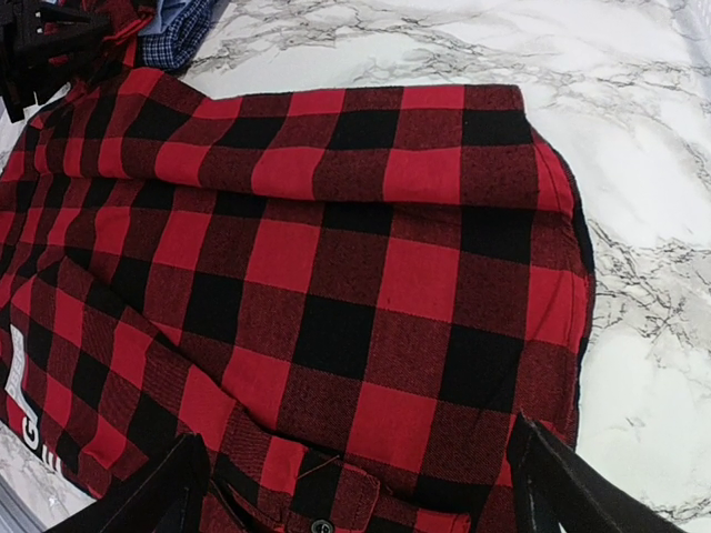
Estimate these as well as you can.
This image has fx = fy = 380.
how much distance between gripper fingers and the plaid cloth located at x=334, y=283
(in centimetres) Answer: 12.5cm
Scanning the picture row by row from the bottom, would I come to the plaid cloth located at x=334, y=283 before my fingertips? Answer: no
